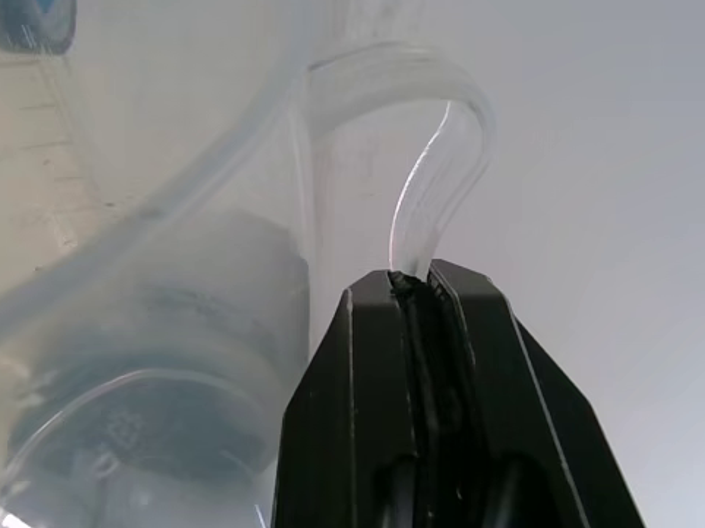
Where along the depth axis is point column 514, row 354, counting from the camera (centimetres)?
About 6.5 centimetres
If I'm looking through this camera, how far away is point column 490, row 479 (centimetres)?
About 5.7 centimetres
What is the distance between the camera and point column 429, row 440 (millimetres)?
About 62 millimetres
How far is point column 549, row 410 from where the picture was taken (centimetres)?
About 6.0 centimetres
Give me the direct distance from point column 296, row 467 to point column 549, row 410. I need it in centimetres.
About 2.7 centimetres
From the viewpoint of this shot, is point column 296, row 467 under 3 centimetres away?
Nope
